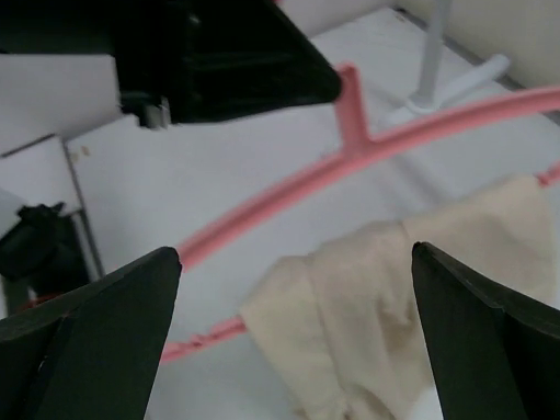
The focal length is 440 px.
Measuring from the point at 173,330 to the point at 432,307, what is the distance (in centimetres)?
47.0

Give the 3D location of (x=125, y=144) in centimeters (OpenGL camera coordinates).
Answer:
(-26.3, 11.3, -75.4)

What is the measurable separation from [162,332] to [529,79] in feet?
2.501

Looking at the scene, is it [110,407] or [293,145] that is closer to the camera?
[110,407]

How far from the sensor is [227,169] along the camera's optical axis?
0.685 m

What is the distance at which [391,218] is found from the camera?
588 mm

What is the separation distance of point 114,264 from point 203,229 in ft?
0.421

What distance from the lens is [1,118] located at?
28.89 inches

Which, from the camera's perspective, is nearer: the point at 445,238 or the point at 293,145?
the point at 445,238

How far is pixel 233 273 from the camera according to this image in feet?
1.890

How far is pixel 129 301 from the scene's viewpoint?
0.366 ft

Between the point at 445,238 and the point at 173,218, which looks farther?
the point at 173,218

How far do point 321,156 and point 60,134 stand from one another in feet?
1.576

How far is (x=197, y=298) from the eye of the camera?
0.563 m

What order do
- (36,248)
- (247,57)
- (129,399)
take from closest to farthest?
(129,399)
(247,57)
(36,248)

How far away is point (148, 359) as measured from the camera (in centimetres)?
12.4

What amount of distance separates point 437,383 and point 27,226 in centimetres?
50.4

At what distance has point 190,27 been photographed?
0.522 feet

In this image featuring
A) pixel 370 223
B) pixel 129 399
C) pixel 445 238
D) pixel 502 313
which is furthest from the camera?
pixel 370 223

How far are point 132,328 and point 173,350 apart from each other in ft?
1.360

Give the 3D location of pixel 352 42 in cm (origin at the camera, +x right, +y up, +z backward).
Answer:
(14.2, 32.8, -82.8)

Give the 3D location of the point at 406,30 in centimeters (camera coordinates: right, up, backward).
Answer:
(24.9, 35.5, -82.8)

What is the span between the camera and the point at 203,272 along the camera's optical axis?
58.3 cm
